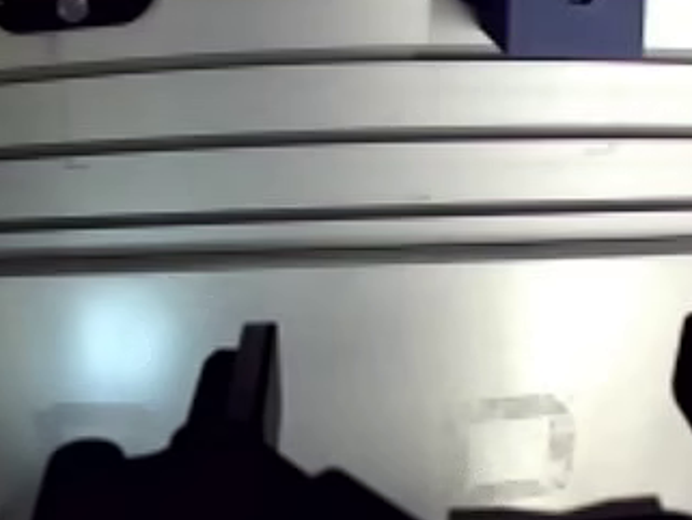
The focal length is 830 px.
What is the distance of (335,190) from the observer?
51.0 cm

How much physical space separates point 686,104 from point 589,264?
0.400ft

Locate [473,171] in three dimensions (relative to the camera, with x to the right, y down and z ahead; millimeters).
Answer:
(78, -54, 506)

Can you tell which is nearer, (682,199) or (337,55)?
(337,55)

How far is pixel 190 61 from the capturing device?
0.478 m

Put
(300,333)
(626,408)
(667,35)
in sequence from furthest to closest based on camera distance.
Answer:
(626,408) → (300,333) → (667,35)

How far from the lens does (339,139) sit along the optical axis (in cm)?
50.1

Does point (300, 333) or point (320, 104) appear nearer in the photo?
point (320, 104)

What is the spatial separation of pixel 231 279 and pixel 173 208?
0.058 metres

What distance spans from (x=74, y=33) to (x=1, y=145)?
8.9 cm

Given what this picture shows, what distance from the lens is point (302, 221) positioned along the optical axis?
1.705 feet

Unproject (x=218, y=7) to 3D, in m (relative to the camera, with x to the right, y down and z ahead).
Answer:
(-0.073, -0.145, 0.458)

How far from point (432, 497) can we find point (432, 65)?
0.322m

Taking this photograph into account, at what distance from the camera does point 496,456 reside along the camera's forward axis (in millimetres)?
592

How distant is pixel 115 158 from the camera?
0.496 metres

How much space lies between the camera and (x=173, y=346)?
0.542m

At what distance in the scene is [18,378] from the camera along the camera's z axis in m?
0.551

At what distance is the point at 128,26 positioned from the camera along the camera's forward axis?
0.460m

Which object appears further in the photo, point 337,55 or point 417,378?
point 417,378

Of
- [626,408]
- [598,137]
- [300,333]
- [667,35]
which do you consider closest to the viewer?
[667,35]

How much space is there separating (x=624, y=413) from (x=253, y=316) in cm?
27.9

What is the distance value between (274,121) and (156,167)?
0.079 meters

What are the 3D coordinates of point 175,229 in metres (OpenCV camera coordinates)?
(-0.108, -0.019, 0.520)
